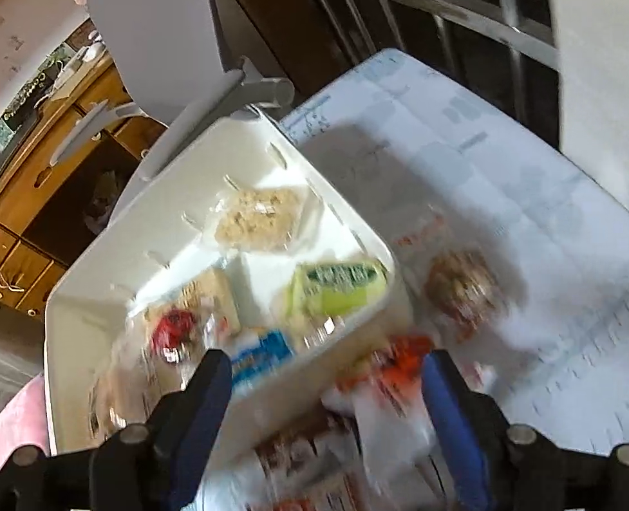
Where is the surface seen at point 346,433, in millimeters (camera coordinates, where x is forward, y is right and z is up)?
(245, 20, -119)

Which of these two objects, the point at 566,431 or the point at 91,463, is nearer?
the point at 91,463

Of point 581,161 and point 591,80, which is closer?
point 591,80

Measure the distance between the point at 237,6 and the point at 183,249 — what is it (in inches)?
25.85

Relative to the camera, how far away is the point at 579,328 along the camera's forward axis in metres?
0.218

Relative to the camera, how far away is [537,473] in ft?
0.199

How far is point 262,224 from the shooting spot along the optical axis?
356mm

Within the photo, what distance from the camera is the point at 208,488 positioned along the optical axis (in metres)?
0.284

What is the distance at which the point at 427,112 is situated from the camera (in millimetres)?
363

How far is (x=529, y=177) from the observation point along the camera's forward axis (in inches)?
11.15

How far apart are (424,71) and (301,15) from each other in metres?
0.511

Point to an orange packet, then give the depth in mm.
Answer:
(402,365), 202 mm

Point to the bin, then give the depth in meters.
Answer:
(67, 300), 0.385 meters

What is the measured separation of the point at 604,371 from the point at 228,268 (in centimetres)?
33.5

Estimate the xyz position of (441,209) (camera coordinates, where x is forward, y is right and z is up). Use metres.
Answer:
(0.308, 0.103, 0.037)

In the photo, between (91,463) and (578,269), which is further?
(578,269)

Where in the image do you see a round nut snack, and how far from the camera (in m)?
[460,288], 0.244 m

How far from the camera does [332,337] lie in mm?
206

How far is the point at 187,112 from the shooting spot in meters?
0.550

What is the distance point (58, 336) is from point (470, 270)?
0.397 meters
